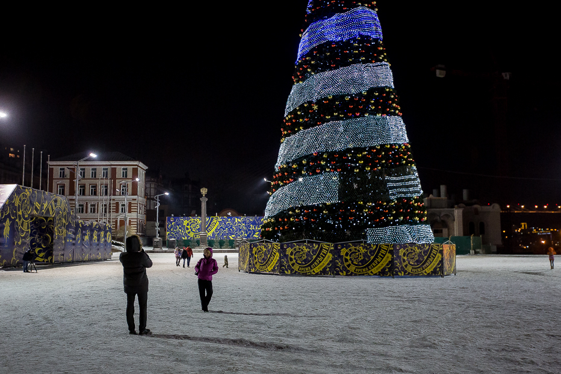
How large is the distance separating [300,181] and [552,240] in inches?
1884

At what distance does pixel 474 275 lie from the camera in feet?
65.6

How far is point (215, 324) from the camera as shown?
8.33 metres

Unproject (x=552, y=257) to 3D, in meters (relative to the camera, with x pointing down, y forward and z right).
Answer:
(3.44, 23.78, 13.23)

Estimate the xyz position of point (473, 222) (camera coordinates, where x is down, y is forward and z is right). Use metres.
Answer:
(5.28, 73.26, 28.96)

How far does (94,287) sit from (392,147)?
41.0ft

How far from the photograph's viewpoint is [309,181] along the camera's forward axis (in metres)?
20.9

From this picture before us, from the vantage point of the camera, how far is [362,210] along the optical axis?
1981 centimetres

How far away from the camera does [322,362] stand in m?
5.77

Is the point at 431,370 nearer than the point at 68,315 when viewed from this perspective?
Yes

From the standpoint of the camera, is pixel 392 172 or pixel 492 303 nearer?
pixel 492 303

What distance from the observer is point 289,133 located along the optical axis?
2203cm

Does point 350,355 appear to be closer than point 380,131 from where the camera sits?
Yes

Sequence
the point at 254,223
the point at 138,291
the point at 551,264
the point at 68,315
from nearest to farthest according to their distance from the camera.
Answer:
the point at 138,291 → the point at 68,315 → the point at 551,264 → the point at 254,223

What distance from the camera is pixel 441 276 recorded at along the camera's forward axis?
62.8 feet

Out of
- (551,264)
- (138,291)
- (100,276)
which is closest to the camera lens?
(138,291)

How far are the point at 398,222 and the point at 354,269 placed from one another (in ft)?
8.93

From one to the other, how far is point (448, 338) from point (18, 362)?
5.74 metres

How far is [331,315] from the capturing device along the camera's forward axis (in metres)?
9.29

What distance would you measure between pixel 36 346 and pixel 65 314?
2.92 metres

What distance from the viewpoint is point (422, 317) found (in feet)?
29.9

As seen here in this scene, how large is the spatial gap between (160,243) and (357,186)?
42104 mm

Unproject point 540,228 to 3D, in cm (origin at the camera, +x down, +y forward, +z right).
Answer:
(671, 7953, 4231)
